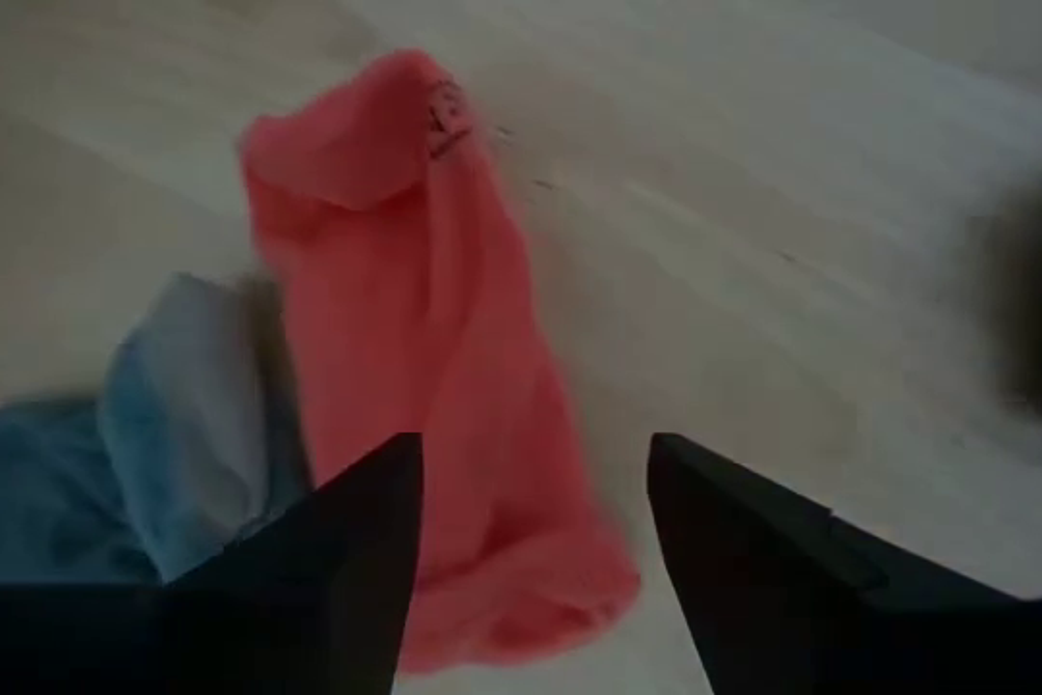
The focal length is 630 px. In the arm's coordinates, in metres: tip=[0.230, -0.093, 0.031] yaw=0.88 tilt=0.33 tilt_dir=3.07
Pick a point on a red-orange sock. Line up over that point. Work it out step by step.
Red-orange sock: at (411, 329)
Going straight down, the gripper lands at: (550, 424)
Gap right in the image ≈ -0.029 m
Gap up in the image ≈ 0.020 m
Image right, in the arm's axes = (cos(yaw), sin(yaw)) = (cos(0.88), sin(0.88)) = (0.637, 0.771)
Image up, in the arm's axes = (-sin(yaw), cos(yaw)) = (-0.771, 0.637)
Move = gap right × image right + gap up × image up = -0.029 × (0.637, 0.771) + 0.020 × (-0.771, 0.637) = (-0.034, -0.010) m
New position = tip + move = (0.230, -0.093) + (-0.034, -0.010) = (0.196, -0.103) m
Length of the move = √((-0.034)² + (-0.010)²) = 0.035 m
Lined up before the move (within 0.02 m)? 0.035 ≥ 0.02, so no
